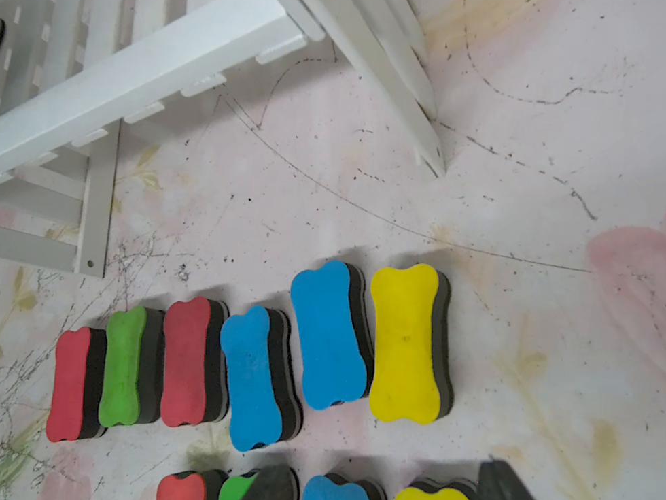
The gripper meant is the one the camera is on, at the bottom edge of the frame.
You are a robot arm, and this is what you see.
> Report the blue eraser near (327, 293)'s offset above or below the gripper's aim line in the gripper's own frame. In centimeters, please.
5.6 centimeters down.
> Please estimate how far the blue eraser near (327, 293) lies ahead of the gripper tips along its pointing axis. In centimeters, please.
14.9 centimeters.
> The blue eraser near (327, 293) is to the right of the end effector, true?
No.
